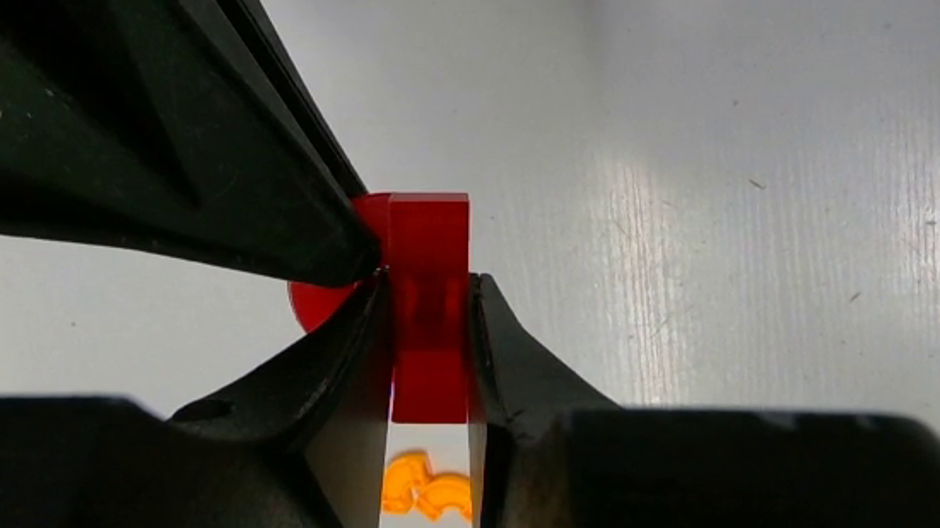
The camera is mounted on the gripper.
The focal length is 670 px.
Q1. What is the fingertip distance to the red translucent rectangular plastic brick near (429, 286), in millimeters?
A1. 13

